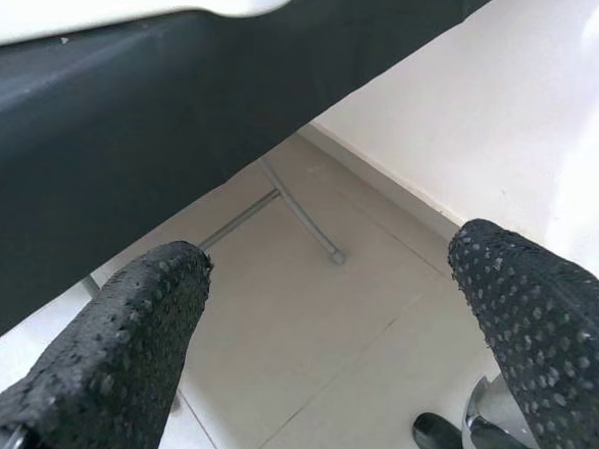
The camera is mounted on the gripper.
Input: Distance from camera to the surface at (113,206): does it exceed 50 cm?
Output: no
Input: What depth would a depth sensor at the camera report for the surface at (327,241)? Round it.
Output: 92 cm
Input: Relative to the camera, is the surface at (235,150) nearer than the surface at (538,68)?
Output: yes
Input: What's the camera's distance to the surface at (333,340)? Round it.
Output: 84 cm
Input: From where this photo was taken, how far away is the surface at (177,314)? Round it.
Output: 8 cm
